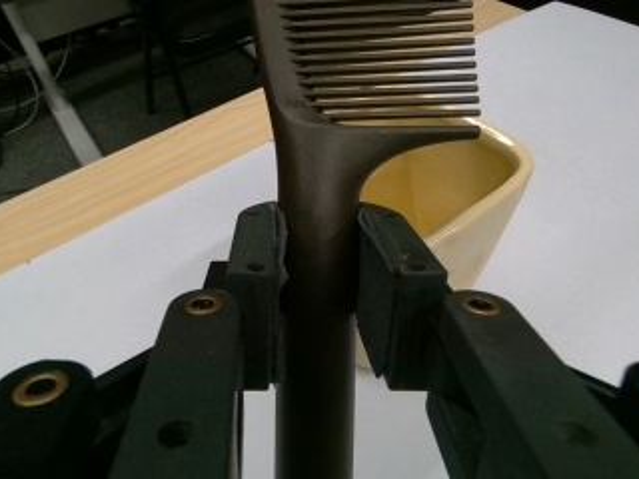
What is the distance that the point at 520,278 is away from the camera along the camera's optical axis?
27.0cm

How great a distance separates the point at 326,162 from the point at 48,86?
5.344ft

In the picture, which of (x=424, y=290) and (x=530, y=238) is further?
(x=530, y=238)

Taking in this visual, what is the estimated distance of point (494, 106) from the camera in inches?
14.99

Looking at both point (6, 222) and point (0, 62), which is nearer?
point (6, 222)

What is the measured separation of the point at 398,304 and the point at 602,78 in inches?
17.04

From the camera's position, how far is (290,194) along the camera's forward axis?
9.9cm

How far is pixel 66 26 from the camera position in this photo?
1.331m

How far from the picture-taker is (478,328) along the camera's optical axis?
6.9 cm

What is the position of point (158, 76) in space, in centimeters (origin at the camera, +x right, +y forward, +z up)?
(-60.3, 158.0, 61.0)

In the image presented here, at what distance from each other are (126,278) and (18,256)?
0.347 feet

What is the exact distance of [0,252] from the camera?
30.4 centimetres

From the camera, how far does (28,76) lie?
1604 mm

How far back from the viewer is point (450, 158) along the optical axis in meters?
0.210

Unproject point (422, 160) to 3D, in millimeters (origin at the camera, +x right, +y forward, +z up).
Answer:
(52, 228, 41)

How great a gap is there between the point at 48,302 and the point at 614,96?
469mm

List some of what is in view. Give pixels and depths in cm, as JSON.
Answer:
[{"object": "cup", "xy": [454, 200], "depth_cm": 22.1}, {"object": "comb", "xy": [334, 180], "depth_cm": 9.7}]

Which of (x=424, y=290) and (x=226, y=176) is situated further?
(x=226, y=176)
